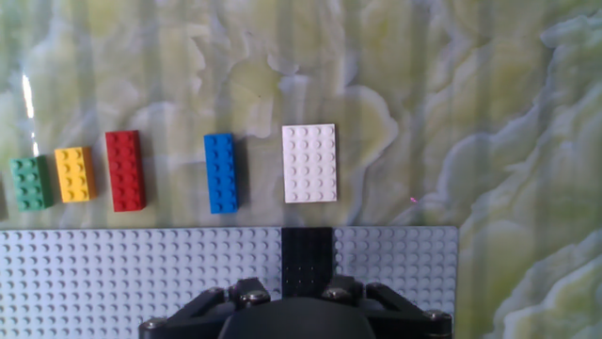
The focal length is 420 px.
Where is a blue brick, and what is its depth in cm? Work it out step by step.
Location: (218, 141)
Edges: (217, 135), (225, 212)
Apparent size = sqrt((225 - 217)^2 + (212 - 135)^2) = 77 px
Physical size ≈ 4.7 cm
Distance from the camera = focal length * physical size / apparent size = 420 * 4.7 / 77 = 25.6 cm
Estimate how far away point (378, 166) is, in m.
0.266
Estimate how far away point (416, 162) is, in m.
0.266
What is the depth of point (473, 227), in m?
0.273
